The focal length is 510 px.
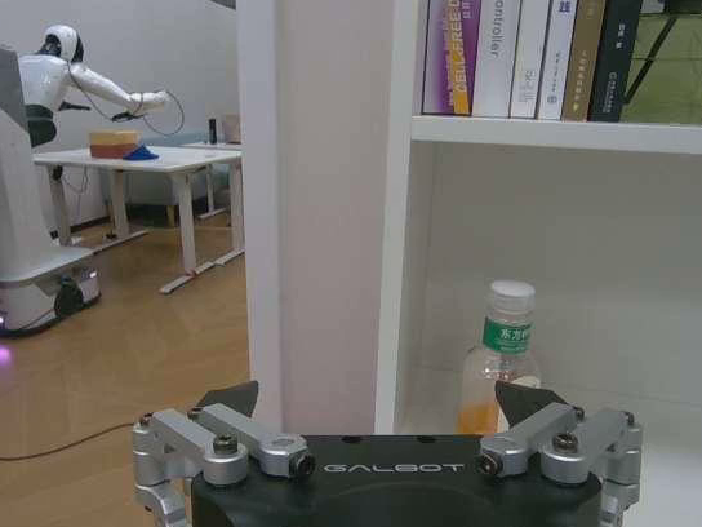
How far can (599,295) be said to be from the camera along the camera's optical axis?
0.632 m

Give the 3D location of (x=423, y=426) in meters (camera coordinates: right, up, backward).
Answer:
(0.084, -0.189, -0.580)

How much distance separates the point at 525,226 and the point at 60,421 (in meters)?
1.789

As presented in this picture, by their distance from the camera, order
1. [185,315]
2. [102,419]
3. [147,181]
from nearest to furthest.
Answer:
[102,419]
[185,315]
[147,181]

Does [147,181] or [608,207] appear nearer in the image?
[608,207]

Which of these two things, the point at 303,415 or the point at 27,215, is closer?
the point at 303,415

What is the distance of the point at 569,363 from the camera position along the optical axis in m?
0.665

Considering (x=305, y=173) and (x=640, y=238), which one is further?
(x=305, y=173)

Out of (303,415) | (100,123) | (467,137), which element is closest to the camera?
(467,137)

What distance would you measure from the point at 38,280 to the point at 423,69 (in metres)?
2.442

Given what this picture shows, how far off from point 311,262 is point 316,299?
0.056 meters

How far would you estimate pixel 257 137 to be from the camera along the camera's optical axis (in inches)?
26.65

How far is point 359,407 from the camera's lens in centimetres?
78.5

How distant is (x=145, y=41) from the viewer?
4044mm

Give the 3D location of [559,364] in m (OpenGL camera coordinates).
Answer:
(0.277, -0.135, -0.669)

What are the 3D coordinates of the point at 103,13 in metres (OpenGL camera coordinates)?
(-1.797, 1.815, -3.693)

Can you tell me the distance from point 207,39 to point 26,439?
401.8 cm

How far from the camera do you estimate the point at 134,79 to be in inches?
156.41

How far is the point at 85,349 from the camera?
2256mm

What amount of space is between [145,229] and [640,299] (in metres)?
4.000

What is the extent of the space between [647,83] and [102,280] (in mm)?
3149

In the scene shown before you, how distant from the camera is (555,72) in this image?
16.02 inches

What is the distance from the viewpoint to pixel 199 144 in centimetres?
430.8
